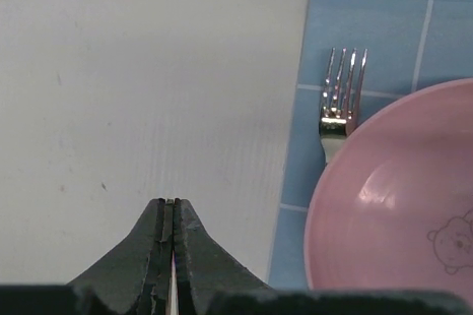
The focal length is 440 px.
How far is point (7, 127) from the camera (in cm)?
35.8
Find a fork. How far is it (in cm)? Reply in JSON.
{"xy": [344, 79], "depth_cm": 28.9}
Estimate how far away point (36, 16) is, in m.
0.350
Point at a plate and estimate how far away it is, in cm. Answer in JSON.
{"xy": [458, 201], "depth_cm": 26.9}
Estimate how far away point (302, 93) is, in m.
0.298
